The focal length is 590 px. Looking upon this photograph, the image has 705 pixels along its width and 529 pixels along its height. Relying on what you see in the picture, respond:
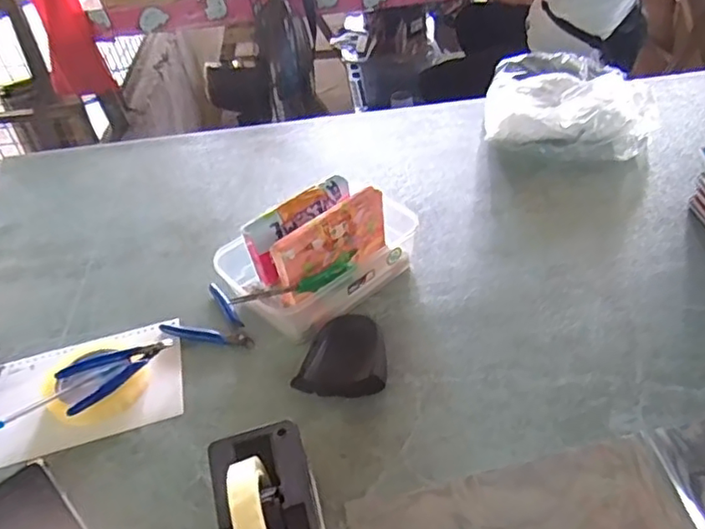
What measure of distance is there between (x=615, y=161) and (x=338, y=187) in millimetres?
489

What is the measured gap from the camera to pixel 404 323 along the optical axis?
71.6 cm

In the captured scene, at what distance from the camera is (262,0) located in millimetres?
1774

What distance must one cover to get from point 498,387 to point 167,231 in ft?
1.858

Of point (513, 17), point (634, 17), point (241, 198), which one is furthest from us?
point (513, 17)

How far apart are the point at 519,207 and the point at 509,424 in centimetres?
39.2

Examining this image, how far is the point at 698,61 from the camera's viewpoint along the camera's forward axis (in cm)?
232.7

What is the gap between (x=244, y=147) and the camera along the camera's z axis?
1107 millimetres

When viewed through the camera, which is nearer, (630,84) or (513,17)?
(630,84)

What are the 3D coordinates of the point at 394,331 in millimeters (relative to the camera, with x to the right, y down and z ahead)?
(53, 81, 706)

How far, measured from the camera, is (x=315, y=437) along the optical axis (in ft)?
2.007

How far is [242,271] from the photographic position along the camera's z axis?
790 millimetres

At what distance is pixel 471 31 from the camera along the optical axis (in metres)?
1.958

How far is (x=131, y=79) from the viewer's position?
7.965 feet

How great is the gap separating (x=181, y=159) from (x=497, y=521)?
844 millimetres

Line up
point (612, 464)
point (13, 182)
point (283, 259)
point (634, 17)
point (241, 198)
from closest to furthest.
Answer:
point (612, 464) < point (283, 259) < point (241, 198) < point (13, 182) < point (634, 17)

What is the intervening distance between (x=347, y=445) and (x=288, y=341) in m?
0.162

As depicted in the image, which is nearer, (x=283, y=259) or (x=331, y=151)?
(x=283, y=259)

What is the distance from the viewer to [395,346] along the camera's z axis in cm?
68.7

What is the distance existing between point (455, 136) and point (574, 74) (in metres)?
0.259

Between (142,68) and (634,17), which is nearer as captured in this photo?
(634,17)

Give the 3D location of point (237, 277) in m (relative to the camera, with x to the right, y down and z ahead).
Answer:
(-0.144, 0.018, 0.788)

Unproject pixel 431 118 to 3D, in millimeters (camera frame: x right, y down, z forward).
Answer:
(150, -269, 1092)
